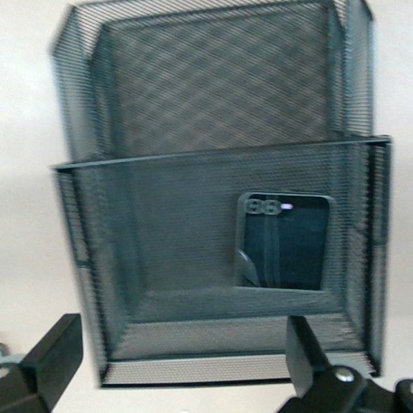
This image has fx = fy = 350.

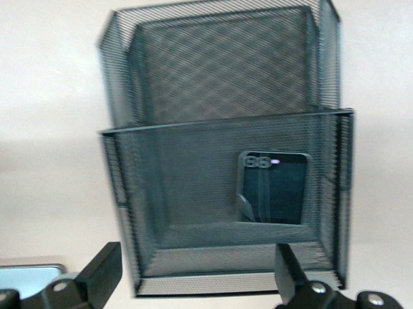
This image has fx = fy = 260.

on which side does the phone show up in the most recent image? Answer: Right.
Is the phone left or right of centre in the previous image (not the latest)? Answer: Right.
